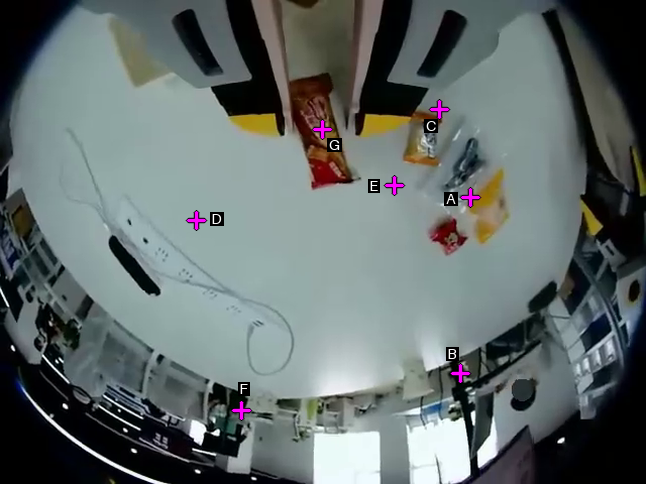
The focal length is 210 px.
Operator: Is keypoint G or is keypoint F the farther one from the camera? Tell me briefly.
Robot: Keypoint F is further.
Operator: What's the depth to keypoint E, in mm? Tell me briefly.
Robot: About 164 mm from the camera.
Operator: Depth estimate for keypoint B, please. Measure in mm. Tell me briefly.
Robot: Roughly 556 mm from the viewpoint.
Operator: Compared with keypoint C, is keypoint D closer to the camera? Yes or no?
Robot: no
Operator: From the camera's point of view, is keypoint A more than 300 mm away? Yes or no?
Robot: no
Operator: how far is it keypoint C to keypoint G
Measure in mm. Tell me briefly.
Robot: About 93 mm apart.
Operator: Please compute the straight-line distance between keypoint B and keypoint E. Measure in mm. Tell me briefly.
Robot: Around 840 mm.
